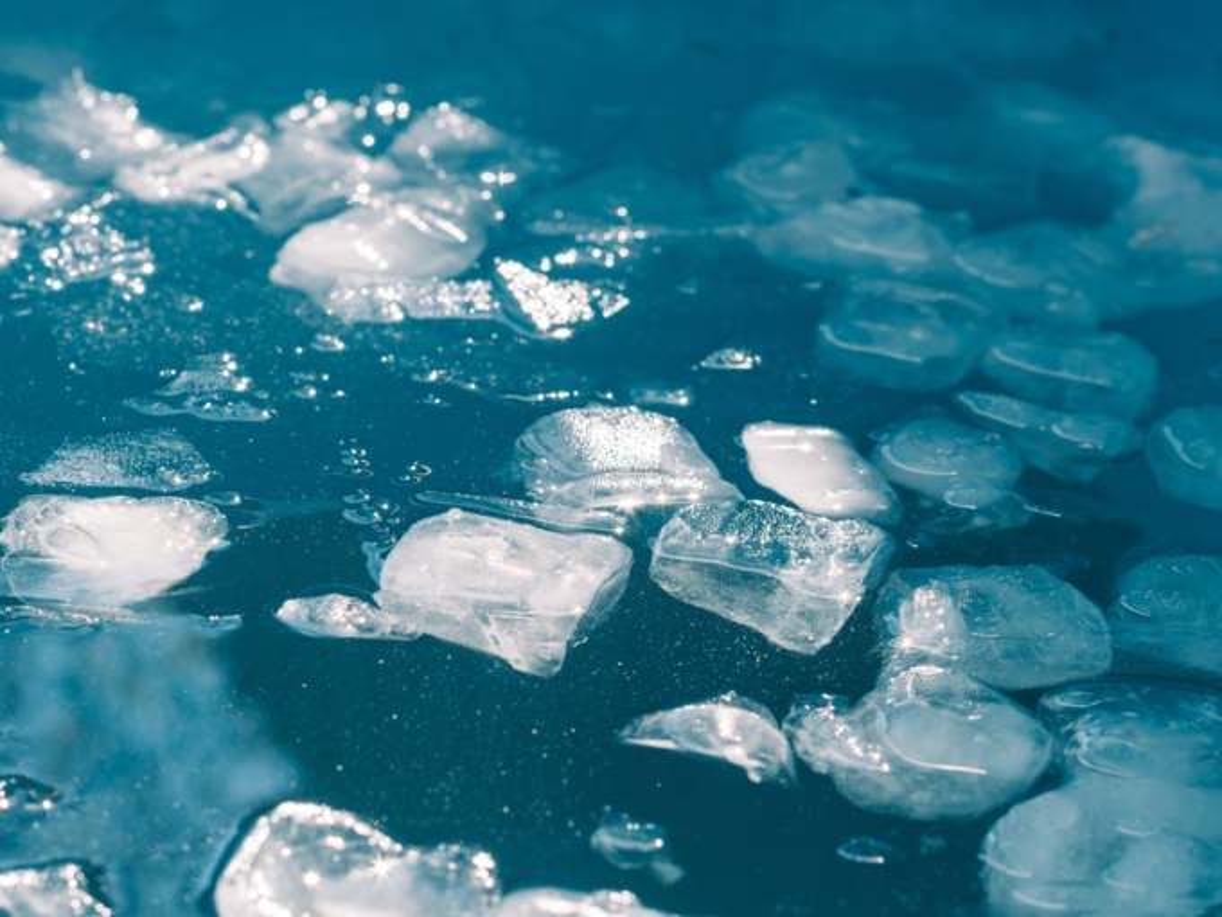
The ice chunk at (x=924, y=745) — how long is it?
4.2 cm
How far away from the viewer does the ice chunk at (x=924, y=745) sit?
22.9 cm
